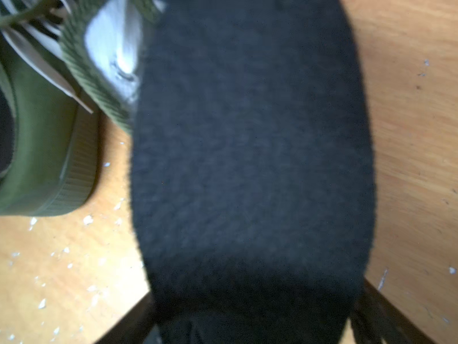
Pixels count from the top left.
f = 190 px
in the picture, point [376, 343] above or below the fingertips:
below
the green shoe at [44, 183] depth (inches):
6.0
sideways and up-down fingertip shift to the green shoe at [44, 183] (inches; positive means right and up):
[-6.6, +0.5]
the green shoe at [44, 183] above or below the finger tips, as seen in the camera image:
above
